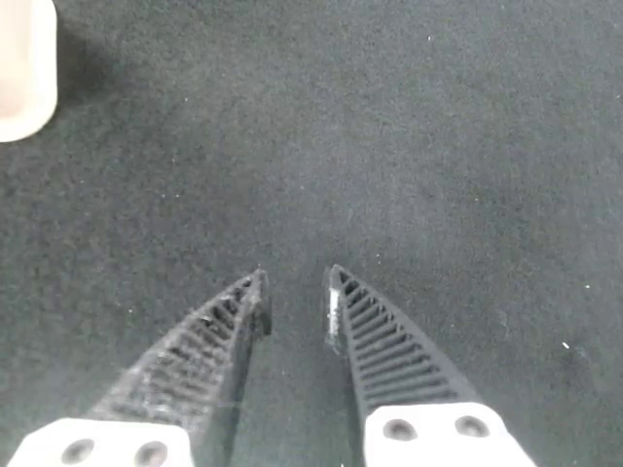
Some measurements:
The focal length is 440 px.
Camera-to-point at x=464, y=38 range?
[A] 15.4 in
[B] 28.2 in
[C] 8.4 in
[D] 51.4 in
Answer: C
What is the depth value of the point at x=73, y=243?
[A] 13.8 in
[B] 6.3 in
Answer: B
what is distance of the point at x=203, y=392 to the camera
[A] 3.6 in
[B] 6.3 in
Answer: A
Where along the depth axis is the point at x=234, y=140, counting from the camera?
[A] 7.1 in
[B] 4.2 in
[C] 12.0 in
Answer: A
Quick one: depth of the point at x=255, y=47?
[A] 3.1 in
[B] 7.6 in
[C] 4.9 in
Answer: B
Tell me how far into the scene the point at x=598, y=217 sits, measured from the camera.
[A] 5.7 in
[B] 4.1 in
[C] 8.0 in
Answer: C
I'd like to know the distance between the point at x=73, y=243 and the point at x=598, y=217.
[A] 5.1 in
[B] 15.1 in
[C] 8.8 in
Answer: C
